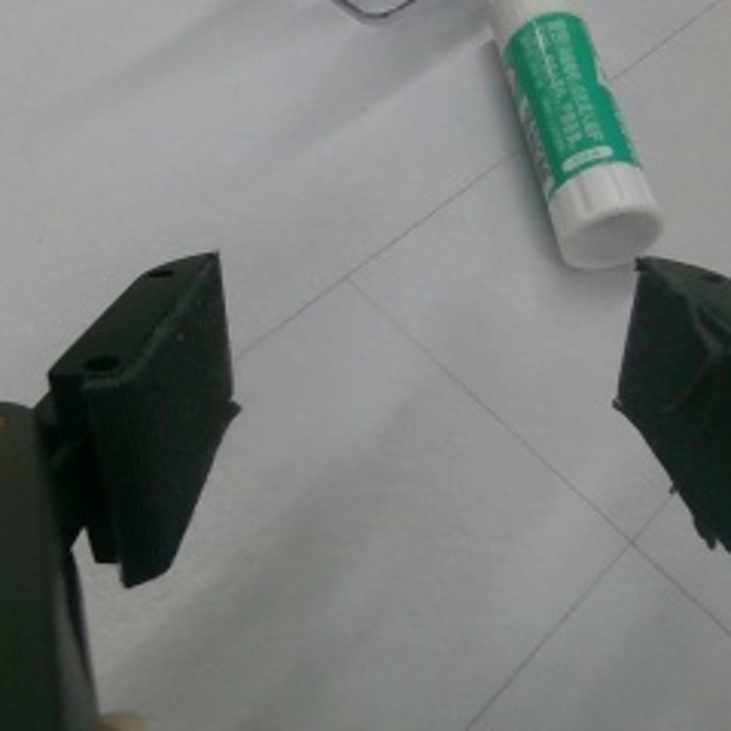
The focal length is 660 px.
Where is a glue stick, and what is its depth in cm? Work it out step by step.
Pixel: (574, 129)
Edge pixels: (525, 142), (618, 114)
Size in the image = sqrt((618 - 525)^2 + (142 - 114)^2) = 97 px
True size: about 2.4 cm
Depth = focal length * true size / size in the image = 660 * 2.4 / 97 = 16.3 cm
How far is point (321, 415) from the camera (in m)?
0.15
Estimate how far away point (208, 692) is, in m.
0.13
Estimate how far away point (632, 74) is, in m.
0.21
